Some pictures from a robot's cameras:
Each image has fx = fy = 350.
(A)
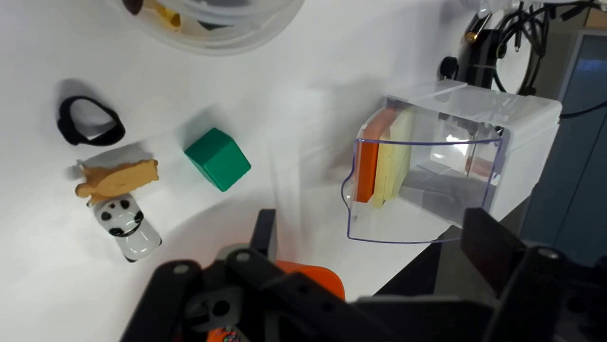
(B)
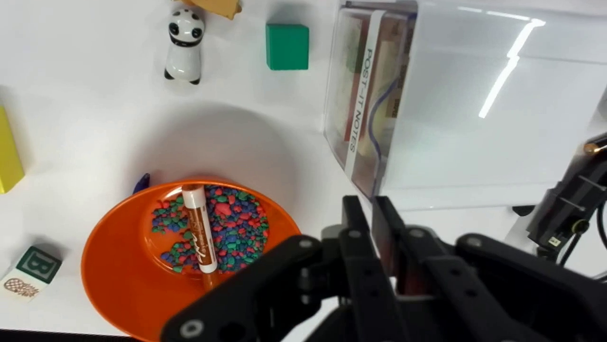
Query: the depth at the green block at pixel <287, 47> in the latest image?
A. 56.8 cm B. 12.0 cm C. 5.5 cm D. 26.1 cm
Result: D.
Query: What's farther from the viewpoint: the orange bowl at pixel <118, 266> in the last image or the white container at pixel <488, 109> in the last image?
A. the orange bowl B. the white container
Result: A.
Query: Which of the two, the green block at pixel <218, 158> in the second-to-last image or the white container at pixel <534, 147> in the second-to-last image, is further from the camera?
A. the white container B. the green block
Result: A.
